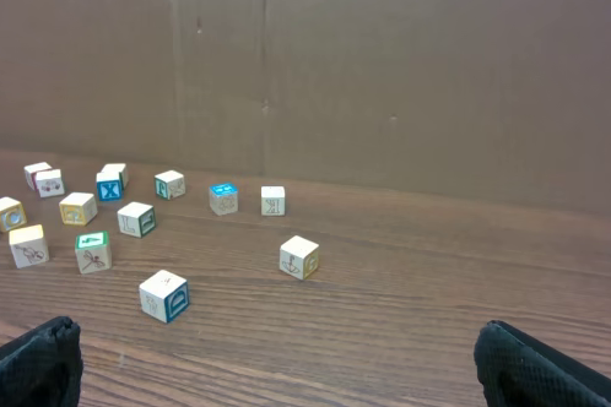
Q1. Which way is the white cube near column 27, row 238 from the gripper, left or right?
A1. left

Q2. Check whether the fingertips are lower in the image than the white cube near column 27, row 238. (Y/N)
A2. Y

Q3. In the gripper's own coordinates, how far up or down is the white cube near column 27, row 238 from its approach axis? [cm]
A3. down by 14.0cm

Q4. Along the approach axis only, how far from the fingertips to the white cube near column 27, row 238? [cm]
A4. 27.9cm

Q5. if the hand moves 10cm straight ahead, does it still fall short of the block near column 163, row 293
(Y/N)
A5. Y

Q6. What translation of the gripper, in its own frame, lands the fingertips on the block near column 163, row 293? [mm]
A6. left by 107mm, down by 148mm, forward by 202mm

